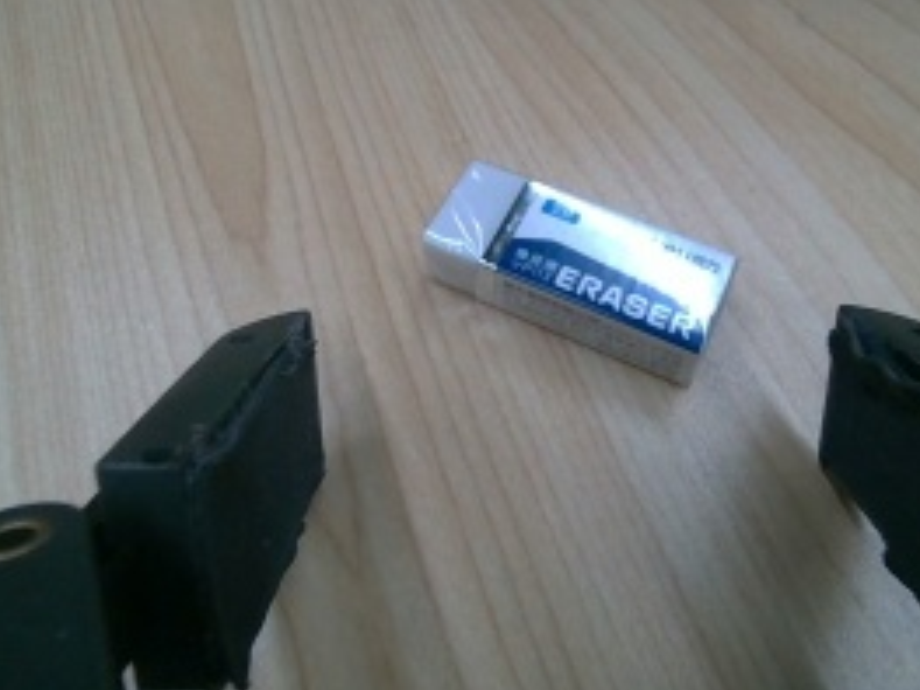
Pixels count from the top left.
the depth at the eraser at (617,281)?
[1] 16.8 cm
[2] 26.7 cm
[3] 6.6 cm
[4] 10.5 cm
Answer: 4
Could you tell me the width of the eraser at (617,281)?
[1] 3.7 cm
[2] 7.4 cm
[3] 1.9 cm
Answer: 3
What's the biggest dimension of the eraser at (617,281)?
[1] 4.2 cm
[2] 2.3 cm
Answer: 1
